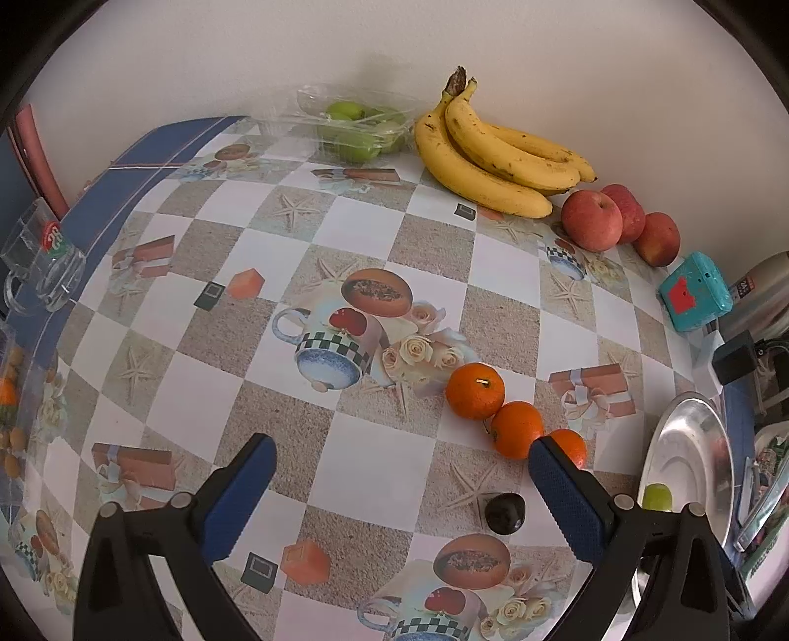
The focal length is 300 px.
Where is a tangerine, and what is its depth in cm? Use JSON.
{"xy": [475, 388], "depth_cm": 17.2}
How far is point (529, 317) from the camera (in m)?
0.230
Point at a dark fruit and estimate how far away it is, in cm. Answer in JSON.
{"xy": [505, 513], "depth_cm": 15.2}
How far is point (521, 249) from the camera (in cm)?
26.1
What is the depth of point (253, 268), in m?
0.218
